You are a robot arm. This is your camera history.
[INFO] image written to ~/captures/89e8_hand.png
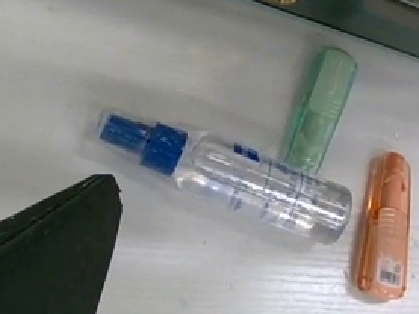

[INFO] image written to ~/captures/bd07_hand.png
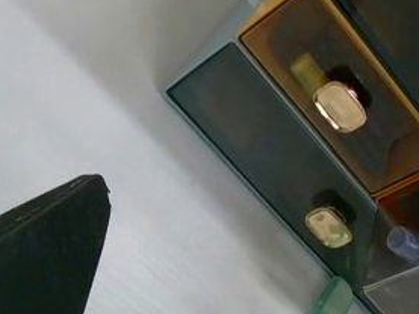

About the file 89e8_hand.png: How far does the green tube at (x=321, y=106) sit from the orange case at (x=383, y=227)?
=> 3 in
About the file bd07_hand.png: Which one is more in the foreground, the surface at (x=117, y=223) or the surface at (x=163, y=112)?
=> the surface at (x=117, y=223)
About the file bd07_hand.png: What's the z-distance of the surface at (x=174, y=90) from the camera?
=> 18 in
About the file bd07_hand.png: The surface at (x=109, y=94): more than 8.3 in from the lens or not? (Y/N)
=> Y
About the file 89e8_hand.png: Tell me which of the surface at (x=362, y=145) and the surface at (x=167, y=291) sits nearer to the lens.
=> the surface at (x=167, y=291)
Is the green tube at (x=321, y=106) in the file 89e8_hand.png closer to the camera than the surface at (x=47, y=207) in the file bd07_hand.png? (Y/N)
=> N
